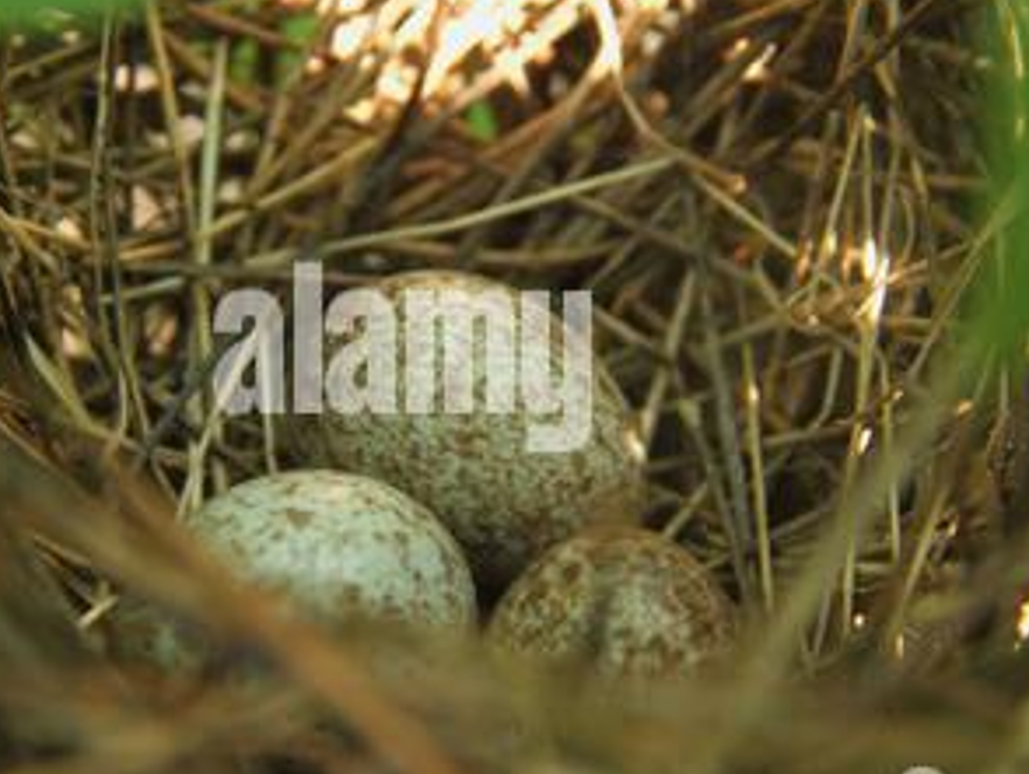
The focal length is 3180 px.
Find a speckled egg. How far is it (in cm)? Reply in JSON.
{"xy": [488, 429], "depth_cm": 18.8}
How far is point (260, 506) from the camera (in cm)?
17.7
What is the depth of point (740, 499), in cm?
19.3
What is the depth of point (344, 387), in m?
0.191
